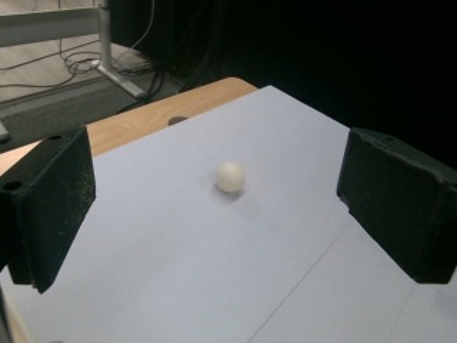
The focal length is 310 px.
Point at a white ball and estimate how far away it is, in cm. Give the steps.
Position in the image: (229, 173)
Edges: (230, 162), (230, 192)
Apparent size = 192 - 162 = 30 px
True size: about 3.9 cm
Depth = focal length * true size / apparent size = 310 * 3.9 / 30 = 40.3 cm
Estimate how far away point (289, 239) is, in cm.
37.6
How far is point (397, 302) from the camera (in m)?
0.333
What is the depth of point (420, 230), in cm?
7.3
